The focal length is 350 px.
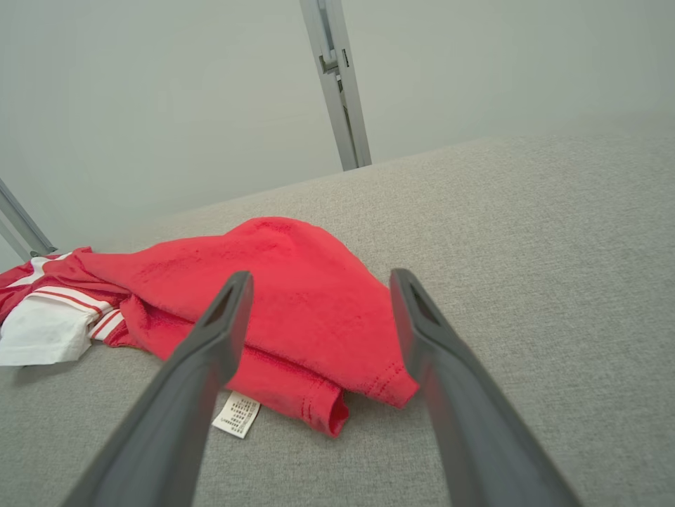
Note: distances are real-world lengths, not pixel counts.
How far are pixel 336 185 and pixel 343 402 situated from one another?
0.322m

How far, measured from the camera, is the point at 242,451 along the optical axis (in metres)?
0.207

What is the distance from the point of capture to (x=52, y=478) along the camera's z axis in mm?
222

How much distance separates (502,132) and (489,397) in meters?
0.858

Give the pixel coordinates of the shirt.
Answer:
(274, 281)

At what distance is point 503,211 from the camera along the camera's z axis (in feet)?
1.060

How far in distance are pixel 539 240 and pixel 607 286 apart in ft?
0.192

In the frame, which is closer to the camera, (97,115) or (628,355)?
(628,355)

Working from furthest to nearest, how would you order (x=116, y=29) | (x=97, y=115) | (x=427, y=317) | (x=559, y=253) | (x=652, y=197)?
(x=97, y=115)
(x=116, y=29)
(x=652, y=197)
(x=559, y=253)
(x=427, y=317)

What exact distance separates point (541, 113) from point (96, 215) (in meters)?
1.192

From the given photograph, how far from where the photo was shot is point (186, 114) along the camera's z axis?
2.642 feet

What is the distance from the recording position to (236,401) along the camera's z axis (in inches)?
9.07

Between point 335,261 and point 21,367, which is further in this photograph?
point 21,367

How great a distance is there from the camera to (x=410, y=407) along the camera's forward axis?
205 millimetres

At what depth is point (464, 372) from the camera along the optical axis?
75mm

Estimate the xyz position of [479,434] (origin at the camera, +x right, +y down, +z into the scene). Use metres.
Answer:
(0.025, 0.032, 0.064)

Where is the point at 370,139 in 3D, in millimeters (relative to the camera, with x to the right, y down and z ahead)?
(79, -270, 829)

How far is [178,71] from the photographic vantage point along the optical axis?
75.2cm

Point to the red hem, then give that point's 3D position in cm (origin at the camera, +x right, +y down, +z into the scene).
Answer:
(379, 387), at (2.1, 6.8, 17.8)
